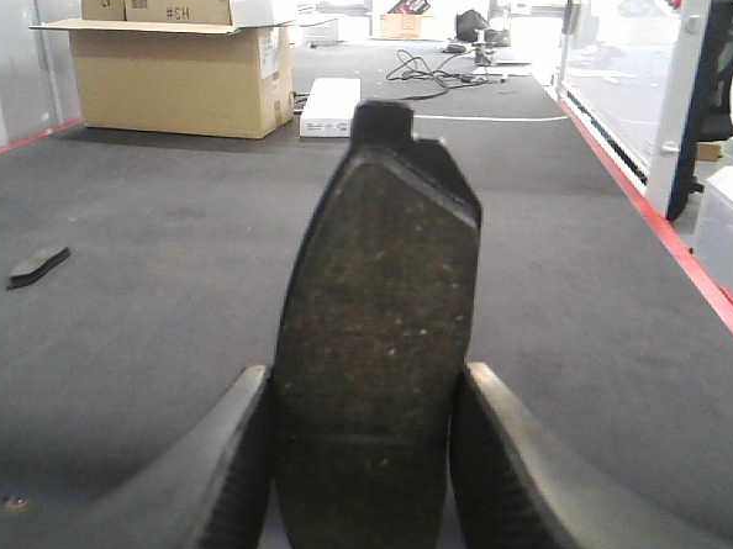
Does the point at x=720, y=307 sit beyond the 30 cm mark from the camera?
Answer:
yes
